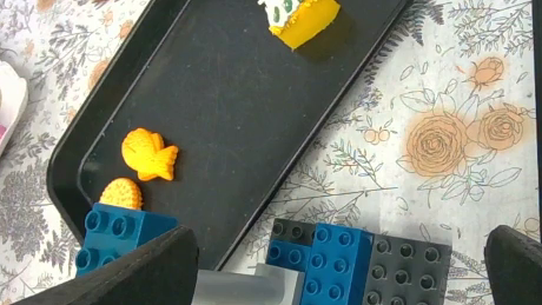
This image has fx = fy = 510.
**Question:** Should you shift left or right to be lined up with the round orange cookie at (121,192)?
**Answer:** Measured against the claw, the round orange cookie at (121,192) lies left.

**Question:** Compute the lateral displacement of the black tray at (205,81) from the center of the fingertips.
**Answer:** The off-center distance of the black tray at (205,81) from the gripper centerline is 11.9 centimeters left.

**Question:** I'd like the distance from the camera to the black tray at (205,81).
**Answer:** The black tray at (205,81) appears at a camera distance of 43.9 centimeters.

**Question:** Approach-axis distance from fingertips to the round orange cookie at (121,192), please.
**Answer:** The round orange cookie at (121,192) lies ahead of the gripper tips, along the gripper axis, by 18.8 centimeters.

